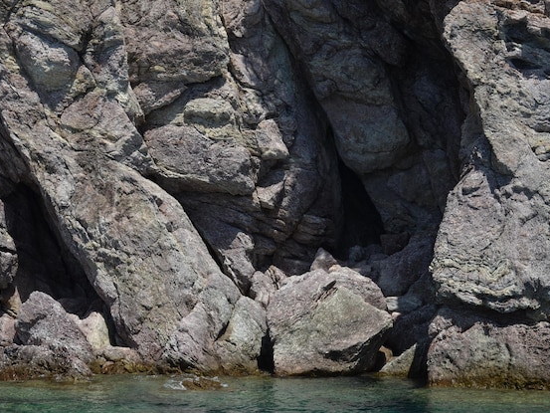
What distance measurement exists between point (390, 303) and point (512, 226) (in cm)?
646

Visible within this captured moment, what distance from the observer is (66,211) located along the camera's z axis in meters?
32.9

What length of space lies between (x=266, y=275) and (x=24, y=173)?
1051 cm

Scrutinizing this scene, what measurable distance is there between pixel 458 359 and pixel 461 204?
5.44 metres

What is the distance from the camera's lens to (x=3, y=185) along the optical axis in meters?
34.7

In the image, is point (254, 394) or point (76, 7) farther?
point (76, 7)

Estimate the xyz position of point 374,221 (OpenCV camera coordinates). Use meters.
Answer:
(4.61, 0.69, 40.22)

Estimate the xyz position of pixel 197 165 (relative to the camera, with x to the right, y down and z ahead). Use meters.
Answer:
(-3.14, -1.65, 35.30)

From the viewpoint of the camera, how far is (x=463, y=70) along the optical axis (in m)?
30.8

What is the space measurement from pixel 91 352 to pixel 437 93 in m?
17.9

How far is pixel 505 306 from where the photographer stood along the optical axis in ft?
90.2

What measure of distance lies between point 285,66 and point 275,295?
35.2ft

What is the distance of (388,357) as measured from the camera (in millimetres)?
31975

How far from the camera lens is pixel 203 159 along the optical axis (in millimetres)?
35358

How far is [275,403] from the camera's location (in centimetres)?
2502

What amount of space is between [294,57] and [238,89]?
3.09 m

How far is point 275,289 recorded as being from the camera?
35.8 meters

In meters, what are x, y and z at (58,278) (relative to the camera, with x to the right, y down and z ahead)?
(-9.17, 3.03, 36.92)

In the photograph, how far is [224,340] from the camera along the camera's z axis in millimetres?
31279

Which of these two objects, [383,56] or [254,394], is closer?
[254,394]

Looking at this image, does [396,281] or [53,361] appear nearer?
[53,361]
